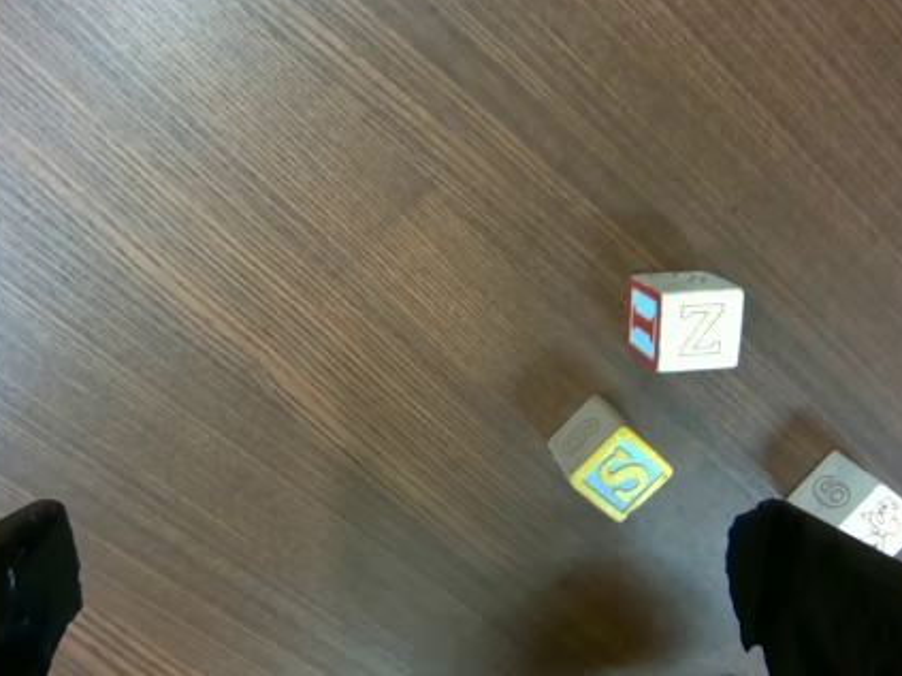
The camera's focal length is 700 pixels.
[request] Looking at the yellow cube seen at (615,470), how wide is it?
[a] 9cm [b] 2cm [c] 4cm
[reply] [c]
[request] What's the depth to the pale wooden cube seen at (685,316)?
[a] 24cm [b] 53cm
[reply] [a]
